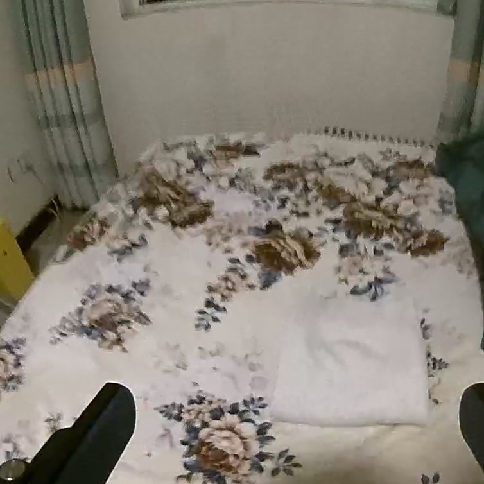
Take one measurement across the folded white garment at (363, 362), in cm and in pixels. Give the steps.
Real span ~ 24.1 cm
Opposite edges: (279, 362), (425, 362)
Span in the image = 425 - 279 = 146 px
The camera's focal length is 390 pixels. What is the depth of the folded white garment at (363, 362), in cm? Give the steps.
Depth = focal length * real span / span in the image = 390 * 24.1 / 146 = 64.4 cm
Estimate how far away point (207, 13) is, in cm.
126.4
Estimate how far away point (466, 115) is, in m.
1.30
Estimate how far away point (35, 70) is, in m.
1.31
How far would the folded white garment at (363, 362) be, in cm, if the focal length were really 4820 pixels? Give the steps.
Depth = focal length * real span / span in the image = 4820 * 24.1 / 146 = 795.6 cm
